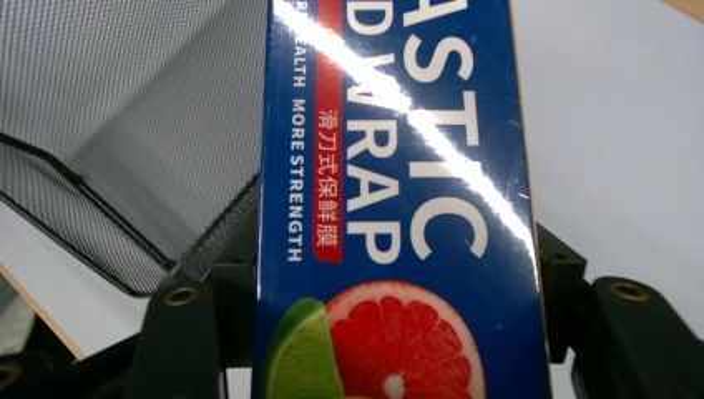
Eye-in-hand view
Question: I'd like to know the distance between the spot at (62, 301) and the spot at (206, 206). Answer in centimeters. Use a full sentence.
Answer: A straight line from the spot at (62, 301) to the spot at (206, 206) would be 12.4 centimeters long.

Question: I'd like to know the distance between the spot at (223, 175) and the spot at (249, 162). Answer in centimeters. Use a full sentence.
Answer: A straight line from the spot at (223, 175) to the spot at (249, 162) would be 2.3 centimeters long.

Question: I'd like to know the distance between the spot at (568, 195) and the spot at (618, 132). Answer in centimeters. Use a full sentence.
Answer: A straight line from the spot at (568, 195) to the spot at (618, 132) would be 6.7 centimeters long.

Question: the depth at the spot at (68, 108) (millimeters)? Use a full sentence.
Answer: The range from the camera to the spot at (68, 108) is 307 millimeters.

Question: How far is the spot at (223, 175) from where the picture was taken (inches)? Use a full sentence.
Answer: The camera sees the spot at (223, 175) at a depth of 11.3 inches.

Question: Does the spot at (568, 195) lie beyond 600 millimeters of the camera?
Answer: nope

